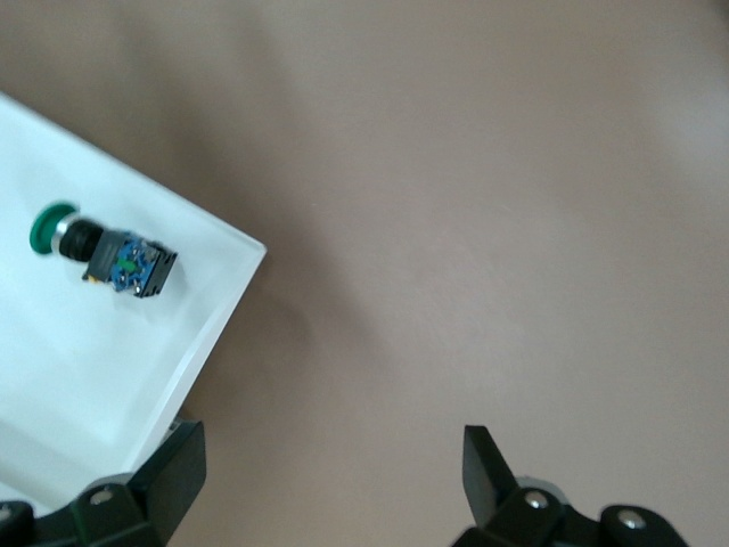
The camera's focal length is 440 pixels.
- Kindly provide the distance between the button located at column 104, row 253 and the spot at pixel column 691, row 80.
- About 48.5 centimetres, straight-line.
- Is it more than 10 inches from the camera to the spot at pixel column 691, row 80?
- yes
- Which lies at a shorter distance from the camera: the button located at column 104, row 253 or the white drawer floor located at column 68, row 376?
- Should be the button.
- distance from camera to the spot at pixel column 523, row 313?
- Somewhere near 38.5 centimetres.
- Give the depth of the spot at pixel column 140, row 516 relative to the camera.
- Close to 10.1 centimetres.
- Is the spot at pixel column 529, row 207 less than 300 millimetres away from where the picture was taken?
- no
